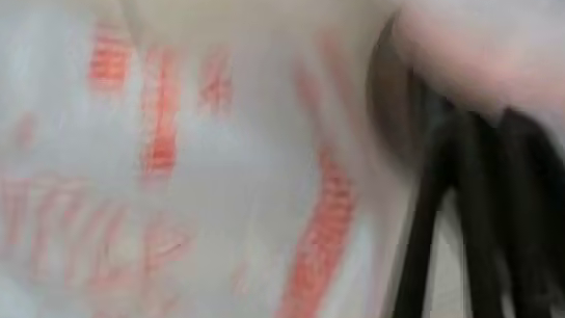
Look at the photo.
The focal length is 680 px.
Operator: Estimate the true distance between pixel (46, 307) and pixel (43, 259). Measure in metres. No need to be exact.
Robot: 0.03 metres
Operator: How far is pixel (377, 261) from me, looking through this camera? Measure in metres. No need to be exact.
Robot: 0.45 metres
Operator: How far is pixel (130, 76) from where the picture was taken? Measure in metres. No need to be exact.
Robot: 0.39 metres
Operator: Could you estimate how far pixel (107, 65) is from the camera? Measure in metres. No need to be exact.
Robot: 0.39 metres
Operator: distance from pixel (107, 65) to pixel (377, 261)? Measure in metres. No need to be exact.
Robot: 0.20 metres
